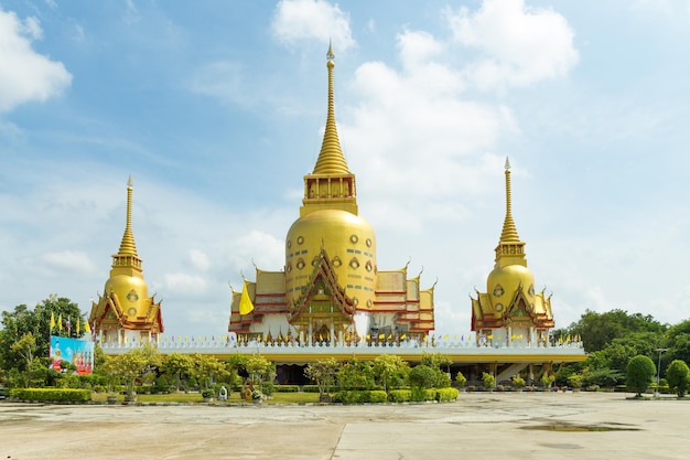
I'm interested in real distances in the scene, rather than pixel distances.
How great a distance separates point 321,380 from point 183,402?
6.73 metres

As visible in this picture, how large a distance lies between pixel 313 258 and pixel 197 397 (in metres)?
23.0

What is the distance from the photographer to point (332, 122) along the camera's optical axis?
65.3 meters

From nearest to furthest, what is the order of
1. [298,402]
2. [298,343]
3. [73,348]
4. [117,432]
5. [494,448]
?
[494,448] < [117,432] < [298,402] < [73,348] < [298,343]

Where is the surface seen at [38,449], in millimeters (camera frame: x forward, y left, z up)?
(14266, 6416, -4585)

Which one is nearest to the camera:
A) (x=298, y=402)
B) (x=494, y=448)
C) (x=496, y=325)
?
(x=494, y=448)

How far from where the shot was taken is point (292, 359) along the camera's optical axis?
4875 cm

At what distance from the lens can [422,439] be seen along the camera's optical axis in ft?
52.4

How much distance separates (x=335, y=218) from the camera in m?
59.4

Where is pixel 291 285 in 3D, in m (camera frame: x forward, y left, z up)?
(58.94, 4.62, -4.76)

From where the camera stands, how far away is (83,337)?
4819 centimetres

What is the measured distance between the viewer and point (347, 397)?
31422 millimetres

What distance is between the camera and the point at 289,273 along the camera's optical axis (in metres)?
60.1

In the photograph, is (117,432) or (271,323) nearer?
(117,432)

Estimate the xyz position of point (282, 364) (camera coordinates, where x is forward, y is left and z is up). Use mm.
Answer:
(49969, 4559, -9845)

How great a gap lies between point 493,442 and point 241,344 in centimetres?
3671

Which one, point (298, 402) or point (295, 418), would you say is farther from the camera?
point (298, 402)

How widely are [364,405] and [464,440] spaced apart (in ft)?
50.1

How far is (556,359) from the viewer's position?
169 ft

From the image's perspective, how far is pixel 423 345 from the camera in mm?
50625

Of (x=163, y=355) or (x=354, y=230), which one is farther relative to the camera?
(x=354, y=230)

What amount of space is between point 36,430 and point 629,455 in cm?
1487

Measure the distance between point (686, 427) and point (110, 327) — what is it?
5007 cm
